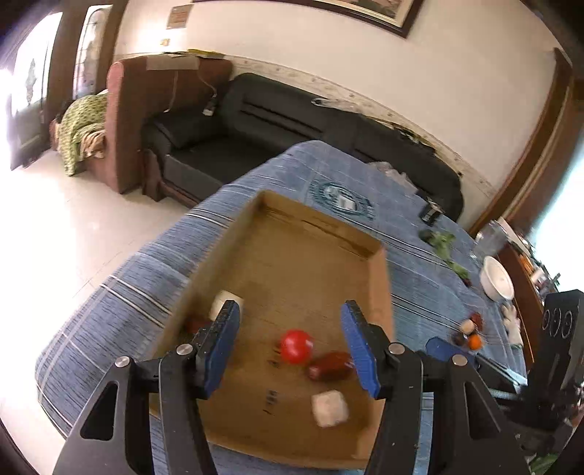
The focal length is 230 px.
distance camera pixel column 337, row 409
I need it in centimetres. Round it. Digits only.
15

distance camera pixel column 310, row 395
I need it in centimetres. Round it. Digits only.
18

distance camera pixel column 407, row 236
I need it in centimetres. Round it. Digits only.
46

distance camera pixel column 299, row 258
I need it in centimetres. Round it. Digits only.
30

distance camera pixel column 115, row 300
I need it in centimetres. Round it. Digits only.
16

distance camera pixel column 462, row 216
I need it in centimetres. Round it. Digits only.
142

